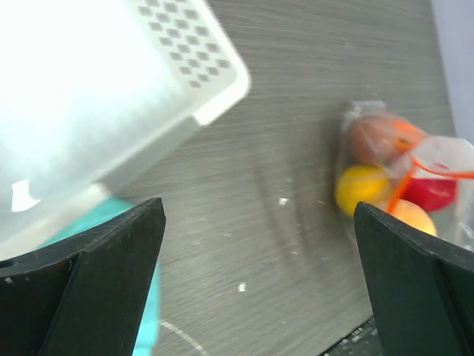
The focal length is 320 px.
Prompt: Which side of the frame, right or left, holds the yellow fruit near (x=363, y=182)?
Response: Right.

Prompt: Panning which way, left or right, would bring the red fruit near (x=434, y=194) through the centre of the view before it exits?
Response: Right.

